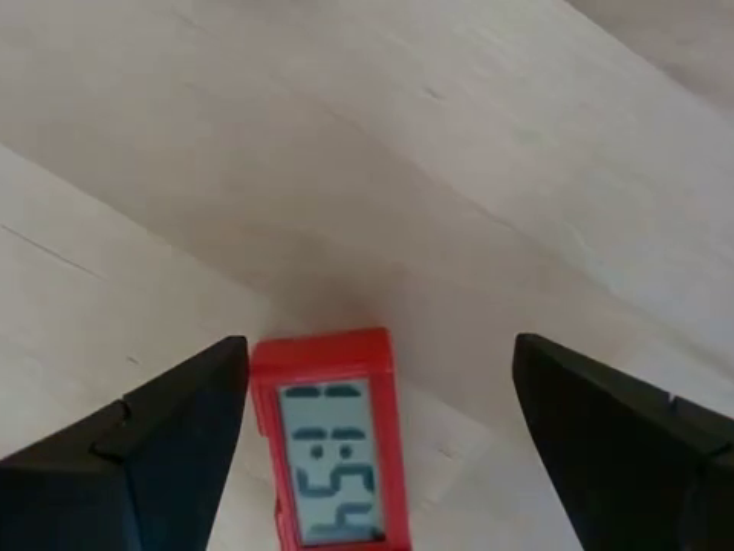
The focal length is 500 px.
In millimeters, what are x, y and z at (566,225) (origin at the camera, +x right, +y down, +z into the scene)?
(48, -12, 122)

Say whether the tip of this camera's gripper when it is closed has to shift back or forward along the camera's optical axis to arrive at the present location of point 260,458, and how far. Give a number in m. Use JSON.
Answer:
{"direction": "forward", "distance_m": 0.027}

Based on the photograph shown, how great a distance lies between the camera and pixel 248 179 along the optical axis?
0.117 metres

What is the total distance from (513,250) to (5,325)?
0.132 meters

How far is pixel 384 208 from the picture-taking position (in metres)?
0.120

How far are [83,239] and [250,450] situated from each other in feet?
0.233

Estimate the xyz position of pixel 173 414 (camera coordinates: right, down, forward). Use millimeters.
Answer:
(-27, 20, 69)

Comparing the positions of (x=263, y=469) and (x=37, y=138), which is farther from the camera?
(x=263, y=469)

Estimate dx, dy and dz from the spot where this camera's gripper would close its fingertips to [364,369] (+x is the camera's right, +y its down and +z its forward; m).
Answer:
(-0.005, 0.003, 0.001)

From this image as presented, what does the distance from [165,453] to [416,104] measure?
0.088 metres

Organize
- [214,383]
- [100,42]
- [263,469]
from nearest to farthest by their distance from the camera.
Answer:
1. [214,383]
2. [100,42]
3. [263,469]

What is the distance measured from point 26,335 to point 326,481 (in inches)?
3.42

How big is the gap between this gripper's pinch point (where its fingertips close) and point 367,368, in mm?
5

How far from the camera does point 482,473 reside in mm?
140

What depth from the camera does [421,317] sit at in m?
0.127

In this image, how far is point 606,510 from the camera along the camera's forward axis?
78mm

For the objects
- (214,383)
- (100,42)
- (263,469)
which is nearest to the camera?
(214,383)

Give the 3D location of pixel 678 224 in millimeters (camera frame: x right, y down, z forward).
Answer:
(75, -12, 123)

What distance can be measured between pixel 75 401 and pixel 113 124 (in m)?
0.075

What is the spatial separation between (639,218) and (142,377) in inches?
5.22

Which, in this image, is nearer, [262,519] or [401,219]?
[401,219]

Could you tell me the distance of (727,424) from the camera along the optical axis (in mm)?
68

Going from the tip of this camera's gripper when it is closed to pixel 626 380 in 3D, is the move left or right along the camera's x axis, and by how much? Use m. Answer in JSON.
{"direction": "right", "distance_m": 0.038}

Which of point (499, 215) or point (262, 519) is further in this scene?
point (262, 519)

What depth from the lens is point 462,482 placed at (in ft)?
0.463

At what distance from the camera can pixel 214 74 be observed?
11.0cm

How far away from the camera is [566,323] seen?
12.9cm
